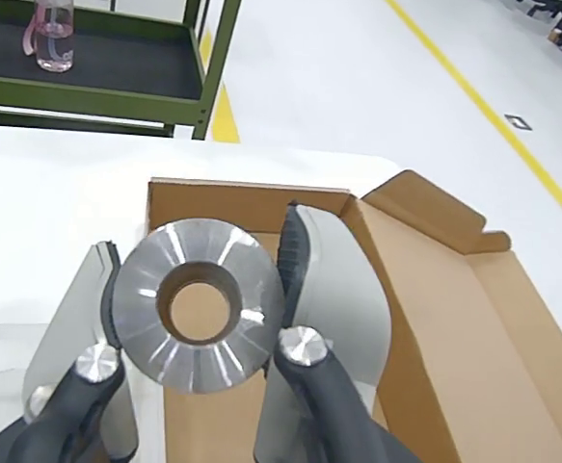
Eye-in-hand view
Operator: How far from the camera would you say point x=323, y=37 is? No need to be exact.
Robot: 241 centimeters
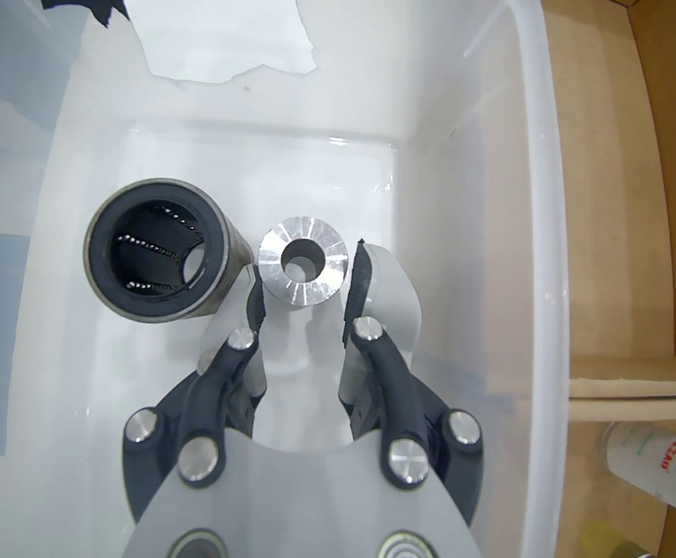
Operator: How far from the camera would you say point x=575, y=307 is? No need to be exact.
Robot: 19 centimeters
